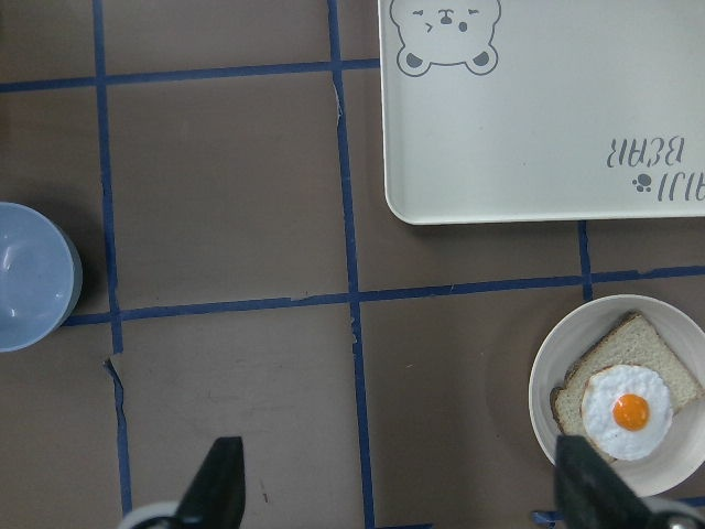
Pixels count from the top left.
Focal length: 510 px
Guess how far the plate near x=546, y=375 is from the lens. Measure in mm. 514 mm
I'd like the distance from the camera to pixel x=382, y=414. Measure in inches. 20.3 in
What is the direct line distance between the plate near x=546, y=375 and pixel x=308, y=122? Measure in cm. 35.1 cm
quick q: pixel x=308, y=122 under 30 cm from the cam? No
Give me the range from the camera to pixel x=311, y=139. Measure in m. 0.522 m
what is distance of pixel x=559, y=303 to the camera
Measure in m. 0.524 m
